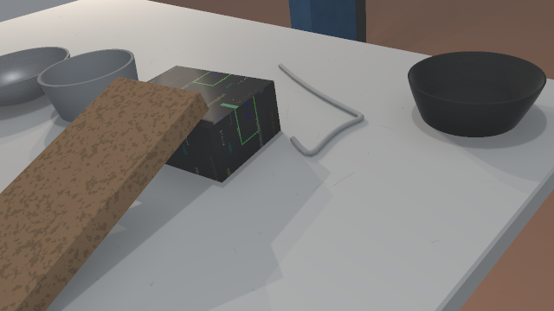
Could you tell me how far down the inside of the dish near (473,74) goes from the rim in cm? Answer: 3.5
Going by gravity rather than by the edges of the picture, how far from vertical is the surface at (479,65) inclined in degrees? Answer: 18
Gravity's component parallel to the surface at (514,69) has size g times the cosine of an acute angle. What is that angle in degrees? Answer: 17
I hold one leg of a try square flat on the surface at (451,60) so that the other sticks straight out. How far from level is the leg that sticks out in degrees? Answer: 15
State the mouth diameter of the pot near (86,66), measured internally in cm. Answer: 10.4
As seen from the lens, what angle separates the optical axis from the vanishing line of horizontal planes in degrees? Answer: 33
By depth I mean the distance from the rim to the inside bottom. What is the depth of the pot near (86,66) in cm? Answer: 4.6
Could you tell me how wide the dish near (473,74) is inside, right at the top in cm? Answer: 10.9
